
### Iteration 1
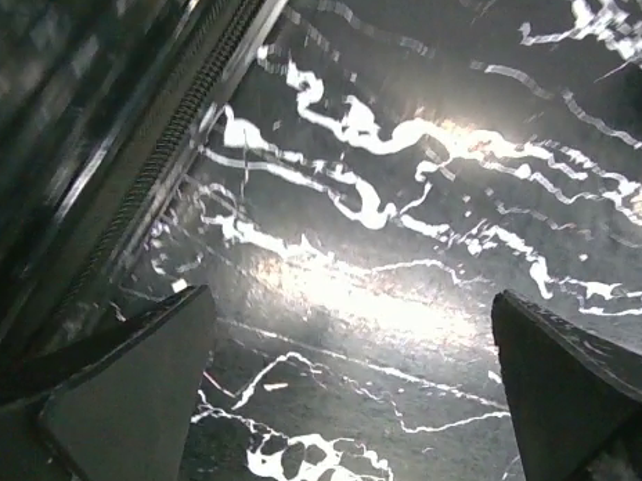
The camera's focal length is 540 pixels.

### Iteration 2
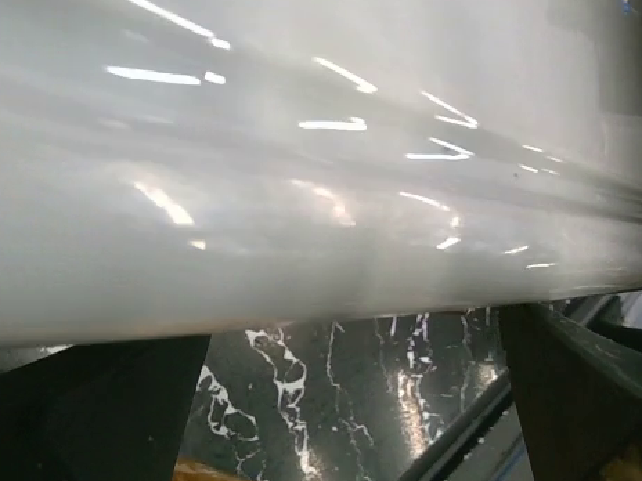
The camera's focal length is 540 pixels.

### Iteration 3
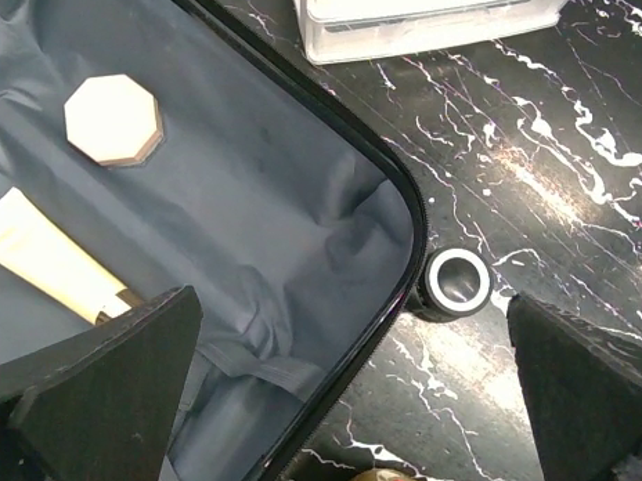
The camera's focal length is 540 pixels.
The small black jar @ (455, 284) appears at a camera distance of 39.0 cm.
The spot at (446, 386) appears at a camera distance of 42.4 cm.
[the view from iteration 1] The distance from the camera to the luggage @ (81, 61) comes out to 26.2 cm.
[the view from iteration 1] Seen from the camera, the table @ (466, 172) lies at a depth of 29.1 cm.
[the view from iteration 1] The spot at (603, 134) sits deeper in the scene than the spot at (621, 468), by 23.4 cm.
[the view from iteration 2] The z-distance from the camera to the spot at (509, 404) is 56.2 cm.
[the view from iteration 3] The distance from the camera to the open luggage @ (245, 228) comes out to 42.7 cm.
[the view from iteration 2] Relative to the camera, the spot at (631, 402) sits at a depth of 7.5 cm.
